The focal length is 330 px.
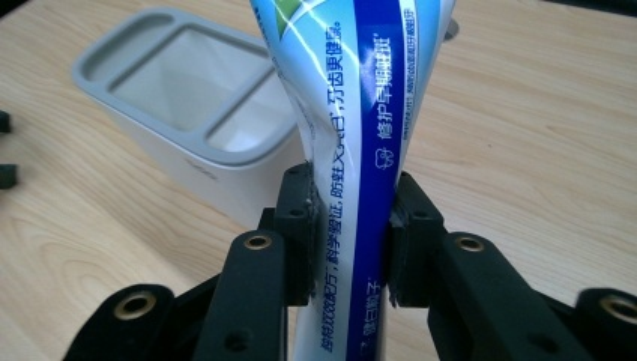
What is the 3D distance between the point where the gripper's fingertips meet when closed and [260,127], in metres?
0.066

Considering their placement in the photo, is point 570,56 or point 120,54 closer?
point 120,54

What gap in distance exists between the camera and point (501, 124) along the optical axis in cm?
27.3

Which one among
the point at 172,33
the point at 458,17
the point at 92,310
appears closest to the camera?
the point at 172,33

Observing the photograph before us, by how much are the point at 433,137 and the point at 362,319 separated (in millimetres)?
221

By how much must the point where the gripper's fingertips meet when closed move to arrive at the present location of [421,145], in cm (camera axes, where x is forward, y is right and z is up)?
(15.8, 7.7, 3.6)

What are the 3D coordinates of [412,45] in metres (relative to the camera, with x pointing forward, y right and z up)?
(0.068, 0.020, 0.028)

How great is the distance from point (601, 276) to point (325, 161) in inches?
8.99

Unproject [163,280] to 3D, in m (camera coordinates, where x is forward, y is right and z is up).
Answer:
(0.237, -0.113, -0.073)

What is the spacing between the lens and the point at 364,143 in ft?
0.238

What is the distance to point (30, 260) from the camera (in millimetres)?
257

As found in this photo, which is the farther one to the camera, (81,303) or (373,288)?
(81,303)

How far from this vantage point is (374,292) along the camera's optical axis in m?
0.082

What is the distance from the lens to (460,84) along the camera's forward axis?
0.299 metres

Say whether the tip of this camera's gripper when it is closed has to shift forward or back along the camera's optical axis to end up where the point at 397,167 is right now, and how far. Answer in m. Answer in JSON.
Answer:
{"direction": "back", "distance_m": 0.036}

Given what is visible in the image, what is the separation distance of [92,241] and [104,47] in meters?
0.153

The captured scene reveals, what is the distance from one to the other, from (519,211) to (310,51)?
8.83 inches

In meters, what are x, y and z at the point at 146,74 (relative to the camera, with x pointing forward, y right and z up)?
(0.192, -0.102, 0.063)

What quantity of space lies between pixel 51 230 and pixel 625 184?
44.7 centimetres

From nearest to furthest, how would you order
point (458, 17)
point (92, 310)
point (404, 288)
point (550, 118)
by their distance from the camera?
point (404, 288) < point (92, 310) < point (550, 118) < point (458, 17)

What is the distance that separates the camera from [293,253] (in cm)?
7.7

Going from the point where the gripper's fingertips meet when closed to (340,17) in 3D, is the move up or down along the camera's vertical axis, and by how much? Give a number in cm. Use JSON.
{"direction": "up", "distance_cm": 4.0}

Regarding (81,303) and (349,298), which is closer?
(349,298)

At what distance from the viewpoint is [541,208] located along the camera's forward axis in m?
0.232

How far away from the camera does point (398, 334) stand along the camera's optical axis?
20.2 centimetres

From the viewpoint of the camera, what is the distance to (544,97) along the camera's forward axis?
0.282 metres

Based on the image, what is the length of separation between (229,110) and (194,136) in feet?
0.070
